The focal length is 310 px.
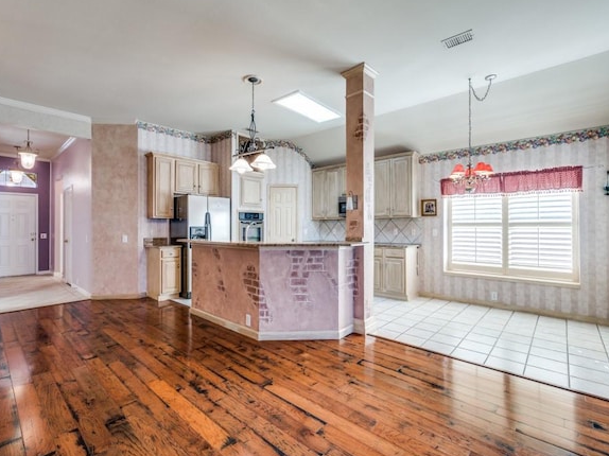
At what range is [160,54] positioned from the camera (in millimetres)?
3140

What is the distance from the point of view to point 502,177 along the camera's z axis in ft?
15.7

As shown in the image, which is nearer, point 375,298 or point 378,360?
point 378,360

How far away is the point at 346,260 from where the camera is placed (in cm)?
343

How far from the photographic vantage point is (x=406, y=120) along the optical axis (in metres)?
4.92

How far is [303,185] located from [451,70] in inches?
147

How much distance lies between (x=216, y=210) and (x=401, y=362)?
3865mm

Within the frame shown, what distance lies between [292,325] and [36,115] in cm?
483

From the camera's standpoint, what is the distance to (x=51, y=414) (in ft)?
6.47

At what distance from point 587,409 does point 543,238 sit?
3.11m

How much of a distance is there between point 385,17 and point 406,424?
3.06 metres

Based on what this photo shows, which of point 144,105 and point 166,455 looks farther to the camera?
point 144,105

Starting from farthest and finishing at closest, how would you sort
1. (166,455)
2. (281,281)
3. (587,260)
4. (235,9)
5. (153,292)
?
(153,292) > (587,260) > (281,281) > (235,9) > (166,455)

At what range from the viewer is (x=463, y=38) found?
2877mm

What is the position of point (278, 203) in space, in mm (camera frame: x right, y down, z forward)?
(-547, -522, 6416)

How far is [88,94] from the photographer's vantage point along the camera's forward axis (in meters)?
4.06

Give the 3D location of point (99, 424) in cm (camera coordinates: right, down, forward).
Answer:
(-125, 119, 187)

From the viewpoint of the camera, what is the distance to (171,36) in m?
2.84

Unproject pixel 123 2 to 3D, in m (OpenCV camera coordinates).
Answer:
(-1.43, -1.78, 2.39)

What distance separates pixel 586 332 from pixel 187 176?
605 centimetres

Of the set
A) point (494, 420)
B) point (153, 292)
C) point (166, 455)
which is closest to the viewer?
point (166, 455)

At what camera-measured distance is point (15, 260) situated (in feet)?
24.3

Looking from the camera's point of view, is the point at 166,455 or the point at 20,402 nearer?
the point at 166,455
